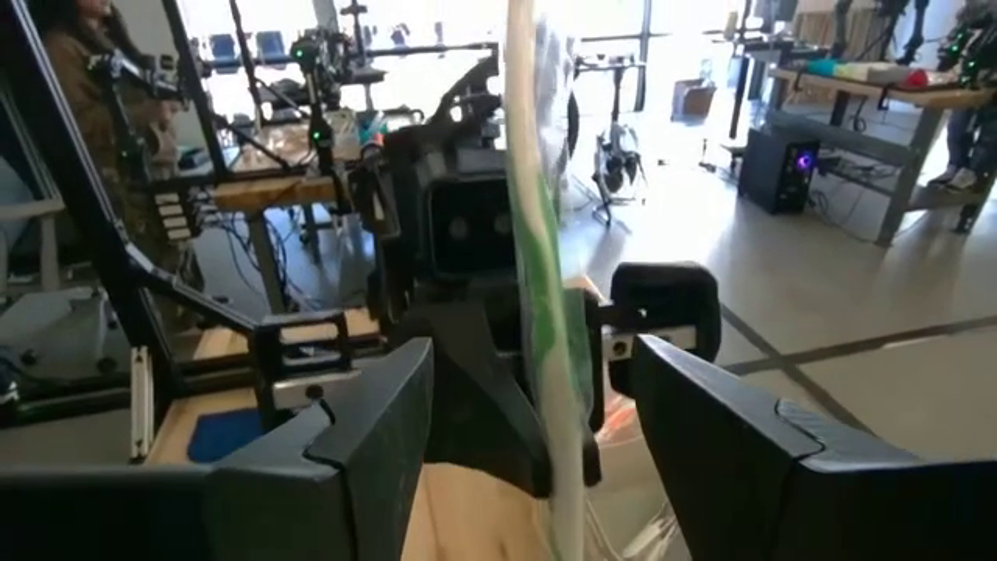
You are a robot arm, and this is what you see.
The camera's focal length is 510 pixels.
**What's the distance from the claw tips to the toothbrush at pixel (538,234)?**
Roughly 32 millimetres.

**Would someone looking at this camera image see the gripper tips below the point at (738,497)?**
No.

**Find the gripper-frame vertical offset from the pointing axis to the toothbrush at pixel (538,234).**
Up 21 millimetres.

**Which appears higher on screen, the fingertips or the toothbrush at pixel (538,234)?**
The toothbrush at pixel (538,234).

